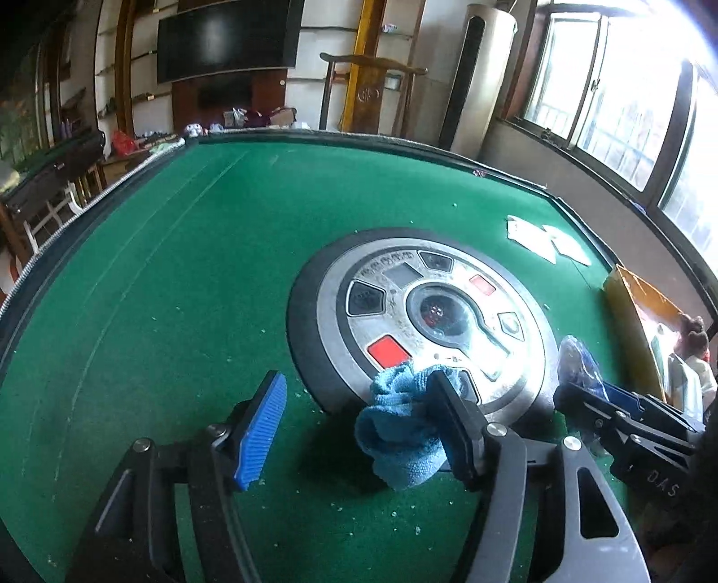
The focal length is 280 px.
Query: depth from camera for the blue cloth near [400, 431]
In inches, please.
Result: Roughly 4.1 in.
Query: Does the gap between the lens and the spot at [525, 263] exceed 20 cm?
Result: Yes.
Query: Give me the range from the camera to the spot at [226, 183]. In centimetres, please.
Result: Roughly 29.3 cm.
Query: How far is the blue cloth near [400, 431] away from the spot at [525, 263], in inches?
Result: Roughly 10.4 in.
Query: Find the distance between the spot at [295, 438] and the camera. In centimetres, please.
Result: Roughly 12.5 cm.
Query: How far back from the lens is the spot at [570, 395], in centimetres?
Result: Roughly 11.3 cm.
